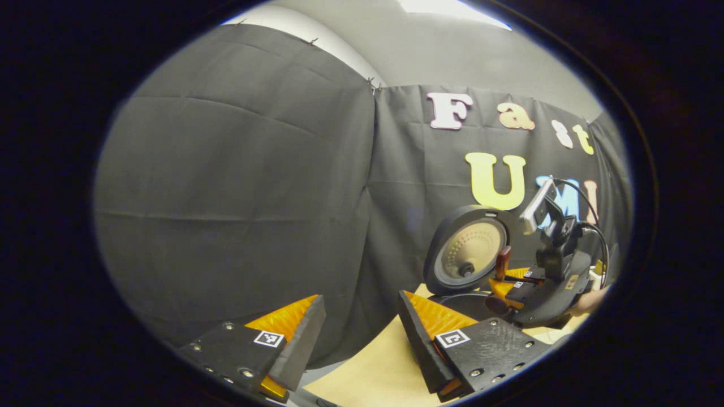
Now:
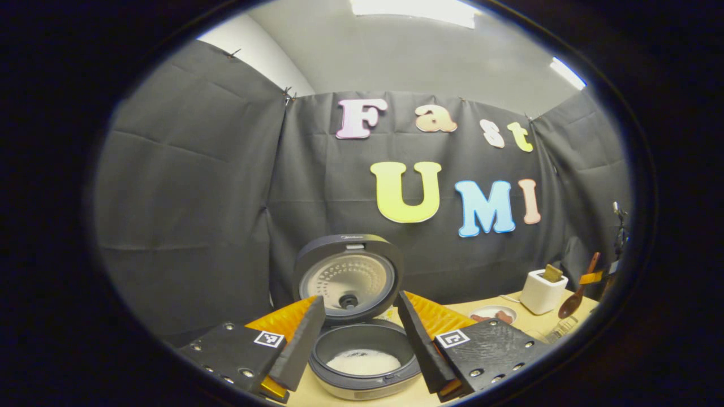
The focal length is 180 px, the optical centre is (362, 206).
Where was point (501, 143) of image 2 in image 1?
[570, 144]
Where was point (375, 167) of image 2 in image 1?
[470, 156]
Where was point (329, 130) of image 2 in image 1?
[423, 119]
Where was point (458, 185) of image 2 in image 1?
[538, 179]
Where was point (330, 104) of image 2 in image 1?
[419, 96]
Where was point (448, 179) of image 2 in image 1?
[530, 173]
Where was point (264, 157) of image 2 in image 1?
[363, 140]
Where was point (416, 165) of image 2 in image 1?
[504, 158]
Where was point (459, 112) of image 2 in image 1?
[534, 112]
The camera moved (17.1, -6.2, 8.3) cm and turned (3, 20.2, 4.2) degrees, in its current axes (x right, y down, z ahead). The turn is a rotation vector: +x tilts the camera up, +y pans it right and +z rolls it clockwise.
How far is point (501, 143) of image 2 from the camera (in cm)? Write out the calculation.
Match in image 1: (570, 144)
Lens distortion: too large to triangulate
Estimated depth: about 85.2 cm
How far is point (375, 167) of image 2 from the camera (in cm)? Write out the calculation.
Match in image 1: (470, 156)
Lens distortion: too large to triangulate
Estimated depth: about 87.5 cm
